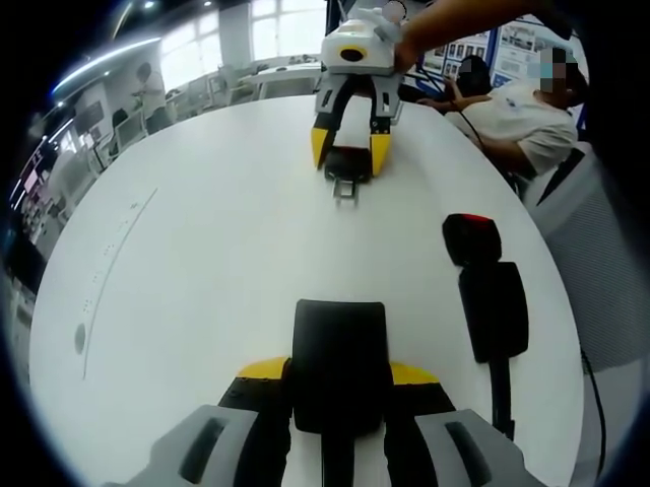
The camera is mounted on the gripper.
### Would pixel (404, 103) be farther from the viewpoint than pixel (274, 154)? Yes or no?
yes

### Please report the distance between the lens and pixel (490, 397). Answer in a sentence.
The scene depth at pixel (490, 397) is 101 millimeters.

### If you measured from the camera, would pixel (187, 115) or pixel (323, 299) be closer? Answer in a sentence.
Between pixel (323, 299) and pixel (187, 115), the nearer to the camera turns out to be pixel (323, 299).

### What is the distance between the camera and pixel (251, 306)? Answer in a sentence.
Measured from the camera, pixel (251, 306) is 142 millimeters away.

